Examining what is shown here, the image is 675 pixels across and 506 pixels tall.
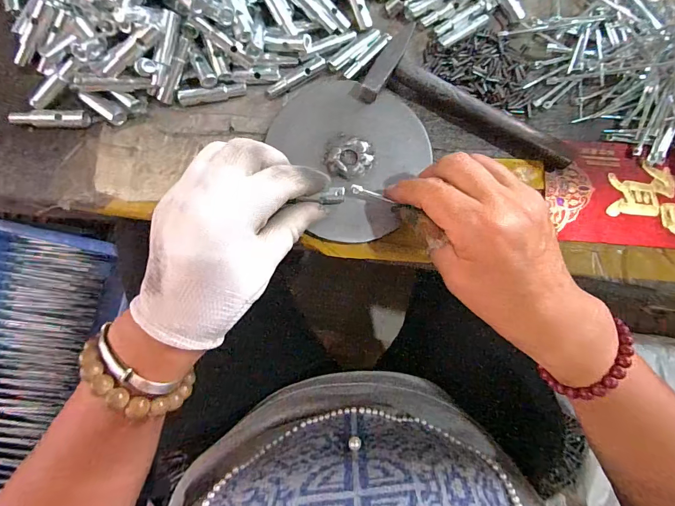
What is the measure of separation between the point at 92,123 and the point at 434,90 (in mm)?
263

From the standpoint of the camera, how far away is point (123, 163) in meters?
0.29

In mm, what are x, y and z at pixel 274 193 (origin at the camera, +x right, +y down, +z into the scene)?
(-37, -37, 226)

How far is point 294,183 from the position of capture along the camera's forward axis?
231 mm

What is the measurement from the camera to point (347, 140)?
0.28m

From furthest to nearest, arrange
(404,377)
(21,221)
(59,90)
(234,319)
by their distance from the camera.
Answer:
(21,221) → (404,377) → (59,90) → (234,319)

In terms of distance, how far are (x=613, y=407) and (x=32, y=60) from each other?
0.49 m

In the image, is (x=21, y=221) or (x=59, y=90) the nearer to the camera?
(x=59, y=90)

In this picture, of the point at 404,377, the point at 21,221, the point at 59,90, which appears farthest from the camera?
the point at 21,221

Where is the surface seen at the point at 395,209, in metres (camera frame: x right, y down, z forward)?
(0.043, -0.033, 0.269)

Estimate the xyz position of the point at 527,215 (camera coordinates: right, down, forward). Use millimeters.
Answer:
(110, -22, 206)

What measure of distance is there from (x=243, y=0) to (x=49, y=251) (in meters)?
0.48

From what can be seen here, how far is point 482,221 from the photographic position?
20.3 centimetres

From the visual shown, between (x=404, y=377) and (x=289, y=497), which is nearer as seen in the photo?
(x=289, y=497)

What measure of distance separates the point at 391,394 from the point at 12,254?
0.54 m

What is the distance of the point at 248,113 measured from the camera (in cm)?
29.3

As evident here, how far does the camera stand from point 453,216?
0.21 metres

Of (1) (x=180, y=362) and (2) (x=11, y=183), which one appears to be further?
(2) (x=11, y=183)

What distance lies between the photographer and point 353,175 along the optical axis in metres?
0.28

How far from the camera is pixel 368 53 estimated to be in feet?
0.95

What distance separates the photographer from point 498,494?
254 mm

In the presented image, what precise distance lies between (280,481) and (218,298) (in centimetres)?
14.0

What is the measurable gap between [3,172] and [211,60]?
0.17 m
